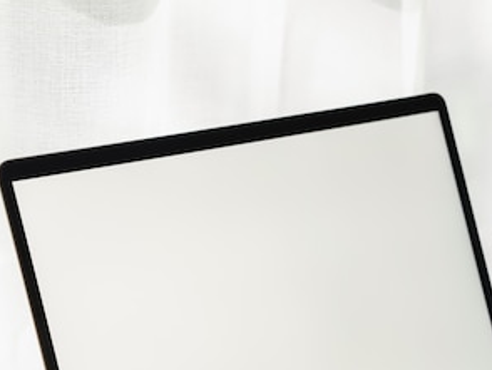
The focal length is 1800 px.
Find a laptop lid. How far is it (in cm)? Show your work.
Location: (255, 297)
Opposite edges: (39, 337), (481, 256)
Span in the image = sqrt((481 - 39)**2 + (337 - 256)**2) = 449 px
Actual span ~ 32.9 cm
Depth = focal length * actual span / span in the image = 1800 * 32.9 / 449 = 131.9 cm
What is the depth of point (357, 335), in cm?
135.8
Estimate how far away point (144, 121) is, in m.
1.43
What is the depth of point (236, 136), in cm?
131.4
